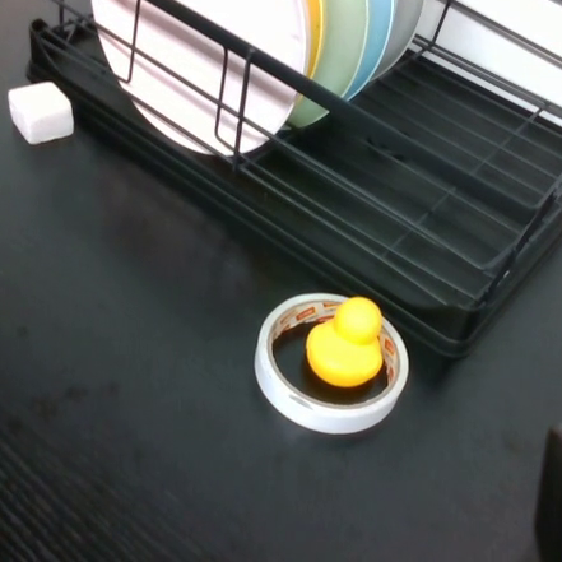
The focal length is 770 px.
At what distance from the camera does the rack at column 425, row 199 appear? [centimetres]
59.5 centimetres.

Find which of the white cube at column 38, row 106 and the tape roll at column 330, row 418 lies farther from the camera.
The white cube.

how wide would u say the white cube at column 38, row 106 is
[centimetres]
4.3 centimetres.

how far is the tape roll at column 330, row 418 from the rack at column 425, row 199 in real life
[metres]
0.227 metres.

